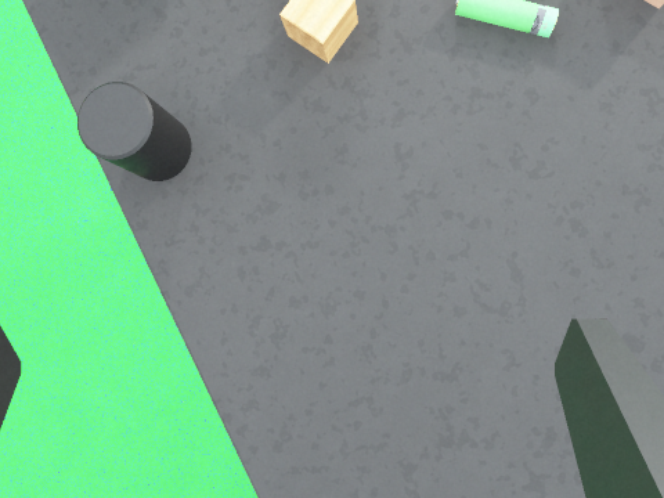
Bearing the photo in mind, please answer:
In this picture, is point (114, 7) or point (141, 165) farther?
point (114, 7)

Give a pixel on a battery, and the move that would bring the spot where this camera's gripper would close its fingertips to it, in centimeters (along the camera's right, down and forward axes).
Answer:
(511,14), offset (10.0, -13.6, 20.5)

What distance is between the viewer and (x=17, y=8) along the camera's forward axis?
1223mm

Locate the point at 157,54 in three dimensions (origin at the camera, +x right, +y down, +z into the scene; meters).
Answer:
(-0.099, -0.110, 0.345)

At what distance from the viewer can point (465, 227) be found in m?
0.32

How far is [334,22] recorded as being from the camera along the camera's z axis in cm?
30.8

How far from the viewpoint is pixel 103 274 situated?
116.3 cm

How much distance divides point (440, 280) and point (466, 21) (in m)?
0.14

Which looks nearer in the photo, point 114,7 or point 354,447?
point 354,447

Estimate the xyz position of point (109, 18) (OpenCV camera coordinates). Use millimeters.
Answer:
(-127, -132, 350)

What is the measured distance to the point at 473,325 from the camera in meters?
0.32

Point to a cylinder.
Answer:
(133,132)

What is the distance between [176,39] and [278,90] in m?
0.07

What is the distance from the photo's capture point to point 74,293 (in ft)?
3.82

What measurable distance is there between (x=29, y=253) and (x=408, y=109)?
106.2cm

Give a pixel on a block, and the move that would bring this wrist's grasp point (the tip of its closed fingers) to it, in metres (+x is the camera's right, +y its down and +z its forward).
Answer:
(320, 24), offset (0.003, -0.129, 0.200)

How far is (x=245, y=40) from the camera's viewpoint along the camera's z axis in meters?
0.34

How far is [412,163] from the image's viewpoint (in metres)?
0.33

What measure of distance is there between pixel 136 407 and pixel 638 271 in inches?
39.98
